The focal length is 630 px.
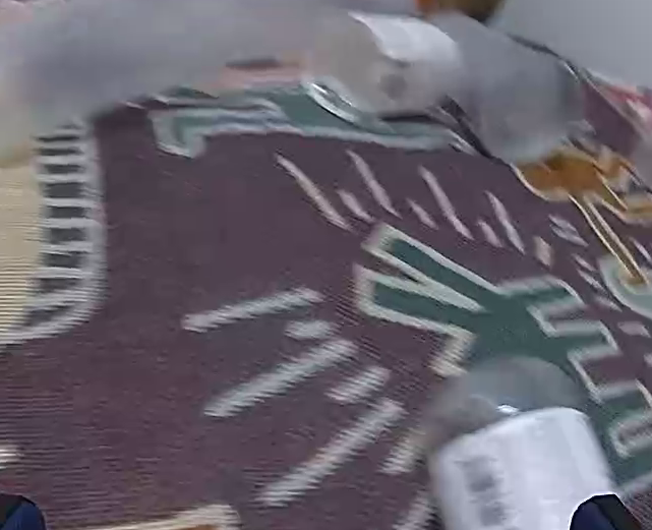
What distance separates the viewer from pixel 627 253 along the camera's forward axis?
1.345ft

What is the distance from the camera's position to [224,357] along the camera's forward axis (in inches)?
9.55

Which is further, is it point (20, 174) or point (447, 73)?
point (447, 73)

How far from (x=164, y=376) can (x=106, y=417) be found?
0.094ft

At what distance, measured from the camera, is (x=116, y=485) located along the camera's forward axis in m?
0.191

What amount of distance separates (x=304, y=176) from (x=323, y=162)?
0.073 ft

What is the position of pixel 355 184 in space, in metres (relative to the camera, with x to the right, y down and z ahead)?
(0.017, -0.046, 0.355)

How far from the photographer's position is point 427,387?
0.869ft

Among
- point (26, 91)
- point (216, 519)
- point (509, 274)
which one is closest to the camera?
point (216, 519)

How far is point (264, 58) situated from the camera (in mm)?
427

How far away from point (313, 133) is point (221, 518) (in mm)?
251

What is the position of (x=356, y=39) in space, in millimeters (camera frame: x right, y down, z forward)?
(20, -141, 374)

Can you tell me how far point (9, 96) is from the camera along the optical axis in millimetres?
267

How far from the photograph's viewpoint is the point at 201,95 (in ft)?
1.233

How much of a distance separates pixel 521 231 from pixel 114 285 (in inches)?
9.76

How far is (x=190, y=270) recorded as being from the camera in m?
0.270

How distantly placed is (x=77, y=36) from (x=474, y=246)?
24.3 centimetres

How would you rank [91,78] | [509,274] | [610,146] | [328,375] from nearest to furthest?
[328,375] < [91,78] < [509,274] < [610,146]

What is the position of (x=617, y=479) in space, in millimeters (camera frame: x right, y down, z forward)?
(139, 98, 260)

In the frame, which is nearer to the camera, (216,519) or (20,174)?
(216,519)

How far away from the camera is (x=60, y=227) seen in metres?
0.264

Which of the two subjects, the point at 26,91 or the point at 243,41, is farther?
the point at 243,41

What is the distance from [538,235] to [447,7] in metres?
0.812
